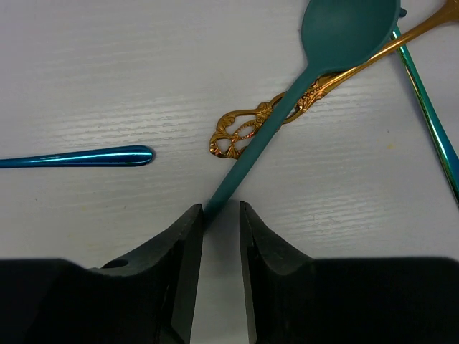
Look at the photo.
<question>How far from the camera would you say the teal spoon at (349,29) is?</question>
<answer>14.3 centimeters</answer>
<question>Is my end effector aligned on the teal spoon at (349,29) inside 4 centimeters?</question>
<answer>No</answer>
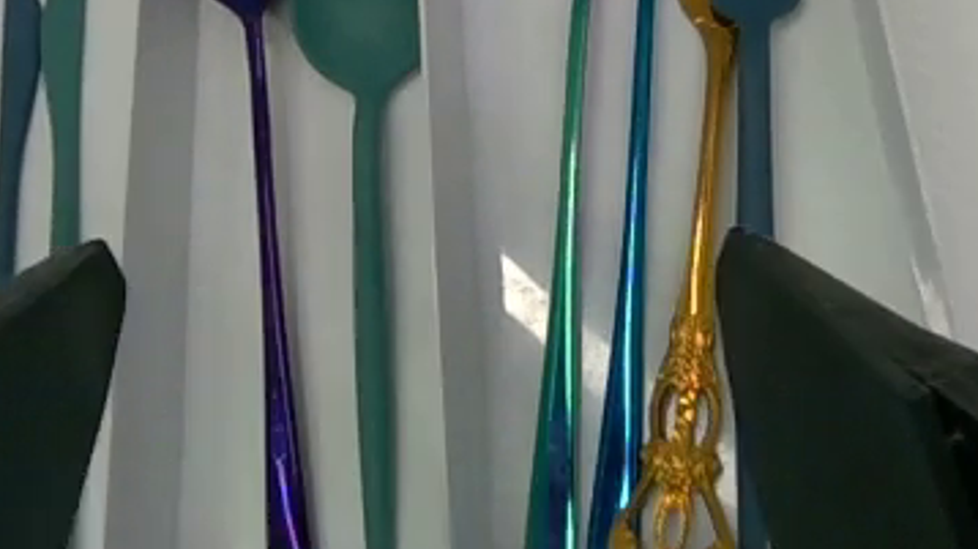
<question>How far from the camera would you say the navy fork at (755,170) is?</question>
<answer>24.9 centimeters</answer>
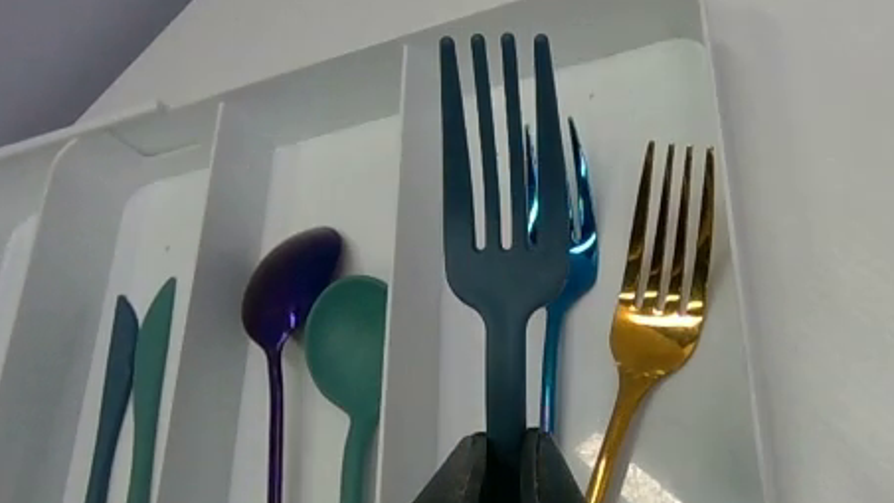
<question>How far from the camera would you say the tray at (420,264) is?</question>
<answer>25.5 centimeters</answer>
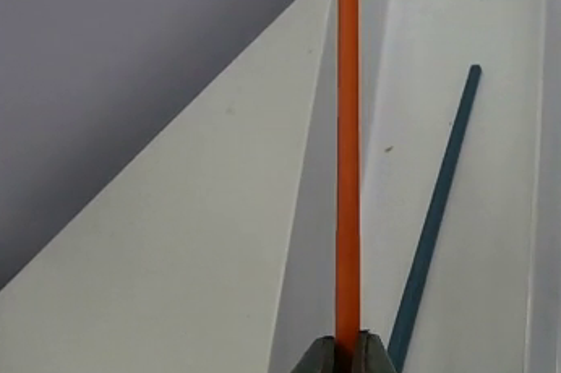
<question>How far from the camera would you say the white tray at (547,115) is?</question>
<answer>21.0 centimeters</answer>
